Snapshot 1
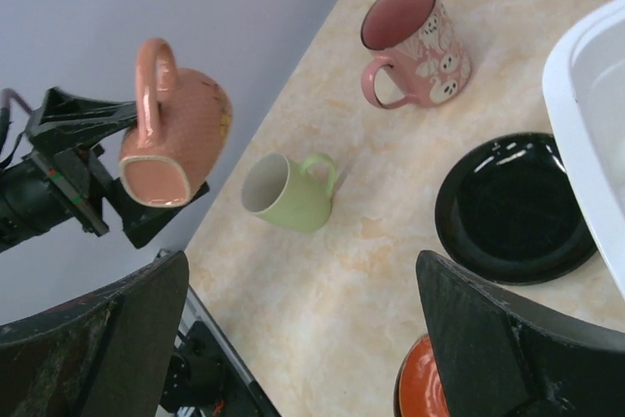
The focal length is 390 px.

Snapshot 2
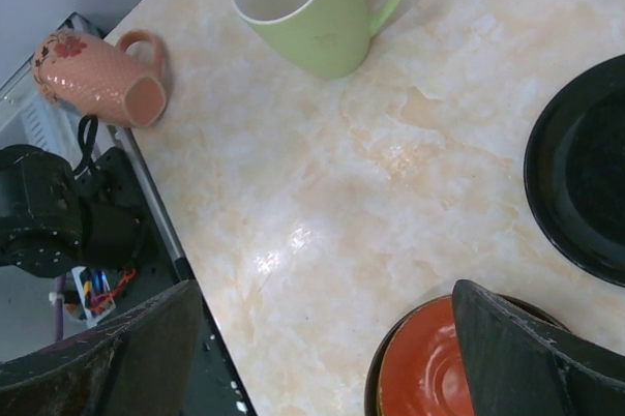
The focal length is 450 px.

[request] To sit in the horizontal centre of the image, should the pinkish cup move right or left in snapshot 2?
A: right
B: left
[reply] A
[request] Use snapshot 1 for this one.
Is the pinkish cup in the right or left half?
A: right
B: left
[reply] A
